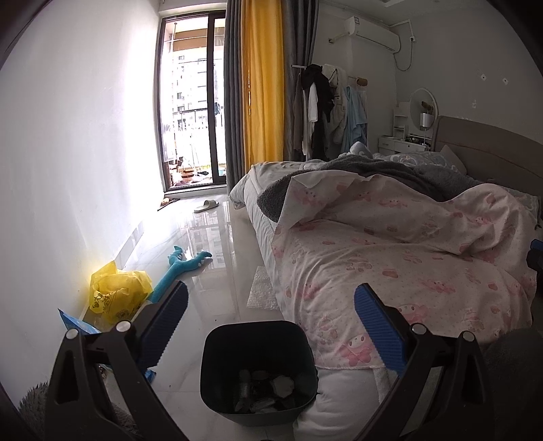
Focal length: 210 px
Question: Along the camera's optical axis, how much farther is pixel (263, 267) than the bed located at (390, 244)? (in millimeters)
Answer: 669 millimetres.

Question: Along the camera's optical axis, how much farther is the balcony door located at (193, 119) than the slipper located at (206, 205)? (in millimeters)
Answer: 283 millimetres.

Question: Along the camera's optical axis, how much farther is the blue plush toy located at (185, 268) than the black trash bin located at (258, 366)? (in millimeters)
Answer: 507 millimetres.

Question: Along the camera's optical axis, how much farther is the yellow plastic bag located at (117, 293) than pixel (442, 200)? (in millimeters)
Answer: 194 millimetres.

